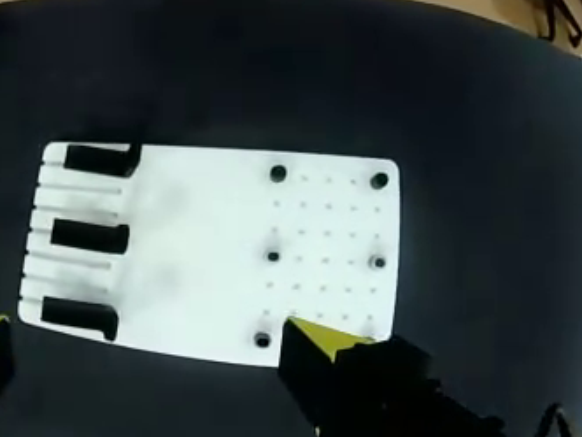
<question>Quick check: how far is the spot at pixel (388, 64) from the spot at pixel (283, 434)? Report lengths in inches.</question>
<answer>12.5 in</answer>
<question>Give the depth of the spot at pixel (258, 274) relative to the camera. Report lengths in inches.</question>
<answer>10.5 in</answer>
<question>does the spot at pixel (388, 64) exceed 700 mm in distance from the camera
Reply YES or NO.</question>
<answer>NO</answer>
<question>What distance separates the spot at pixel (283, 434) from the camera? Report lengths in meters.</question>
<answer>0.255 m</answer>
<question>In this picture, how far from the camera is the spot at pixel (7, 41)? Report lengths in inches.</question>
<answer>11.1 in</answer>
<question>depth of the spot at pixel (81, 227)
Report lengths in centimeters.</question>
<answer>23.6 cm</answer>
